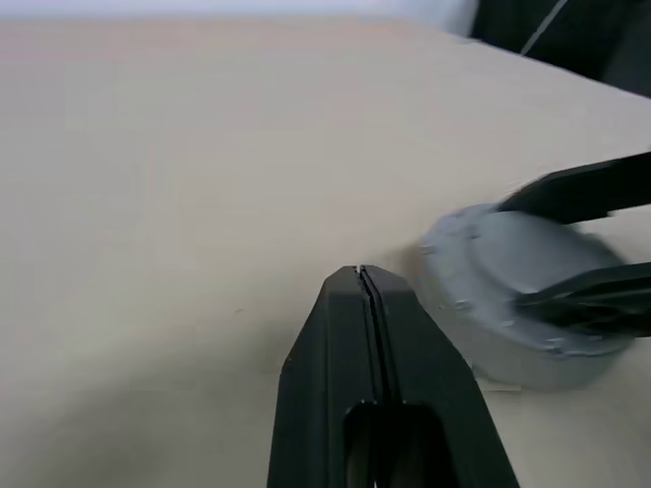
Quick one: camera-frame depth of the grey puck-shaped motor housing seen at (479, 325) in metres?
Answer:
0.147
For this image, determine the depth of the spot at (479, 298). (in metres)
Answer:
0.153
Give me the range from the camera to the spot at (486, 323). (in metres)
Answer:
0.146
